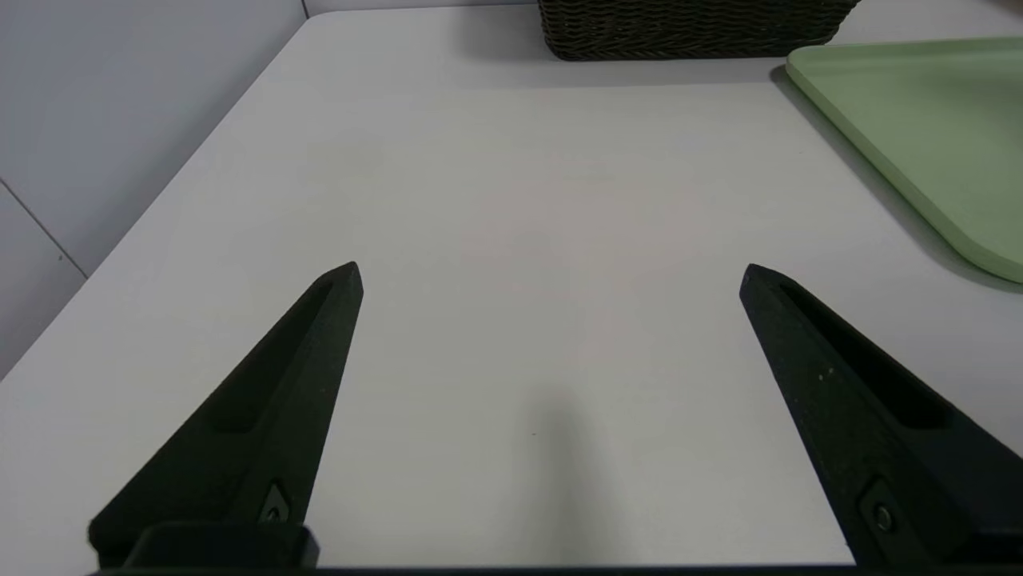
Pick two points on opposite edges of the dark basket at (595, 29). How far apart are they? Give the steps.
True size ≈ 23.4 cm
Opposite edges: (543, 30), (837, 30)
Apparent size = 837 − 543 = 294 px
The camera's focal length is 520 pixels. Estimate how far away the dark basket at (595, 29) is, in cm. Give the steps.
Depth = focal length × true size / apparent size = 520 × 23.4 / 294 = 41.4 cm
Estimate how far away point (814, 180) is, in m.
0.300
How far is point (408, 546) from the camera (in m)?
0.166
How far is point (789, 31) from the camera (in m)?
0.408
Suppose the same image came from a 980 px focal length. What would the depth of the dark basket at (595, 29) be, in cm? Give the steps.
Depth = focal length × true size / apparent size = 980 × 23.4 / 294 = 78.0 cm
